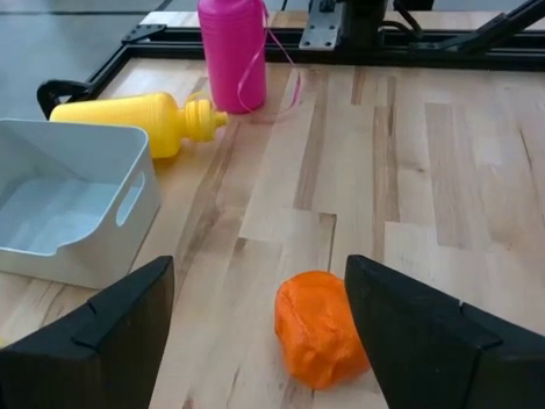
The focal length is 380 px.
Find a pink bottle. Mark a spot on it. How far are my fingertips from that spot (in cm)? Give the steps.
Where the fingertips would meet: at (262, 269), depth ≈ 11.0 cm
Pink bottle: at (232, 30), depth ≈ 40.4 cm
Ahead = object depth - fingertip depth = 40.4 - 11.0 = 29.4 cm
Right of the fingertips ≈ -0.4 cm
Down from the fingertips ≈ -20.5 cm
Straight-line distance = sqrt(ahead^2 + right^2 + down^2) = sqrt(29.4^2 + (-0.4)^2 + (-20.5)^2) = 35.8 cm
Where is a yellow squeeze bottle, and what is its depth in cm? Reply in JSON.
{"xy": [150, 112], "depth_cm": 40.2}
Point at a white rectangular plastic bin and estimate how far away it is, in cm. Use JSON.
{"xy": [36, 201], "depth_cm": 41.5}
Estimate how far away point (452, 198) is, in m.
0.358
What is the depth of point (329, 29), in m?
0.557
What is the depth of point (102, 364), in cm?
5.9
